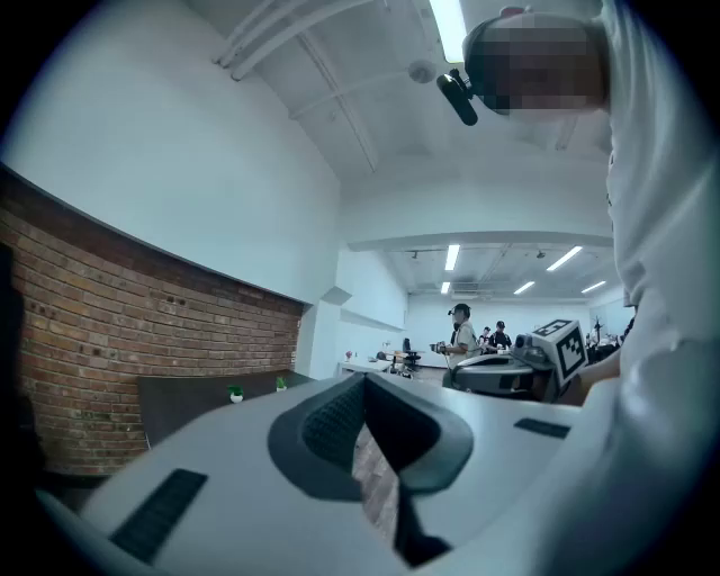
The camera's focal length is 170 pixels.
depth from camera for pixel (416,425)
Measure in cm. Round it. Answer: I'd say 6 cm.
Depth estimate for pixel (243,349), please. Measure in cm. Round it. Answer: Its depth is about 106 cm.
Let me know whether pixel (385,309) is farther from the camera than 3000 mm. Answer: Yep
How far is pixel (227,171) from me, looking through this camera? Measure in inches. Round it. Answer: It's roughly 31 in from the lens.
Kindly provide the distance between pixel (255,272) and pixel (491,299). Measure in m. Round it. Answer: About 6.66 m, straight-line.
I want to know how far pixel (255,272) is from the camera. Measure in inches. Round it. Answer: Pixel (255,272) sits about 41 in away.
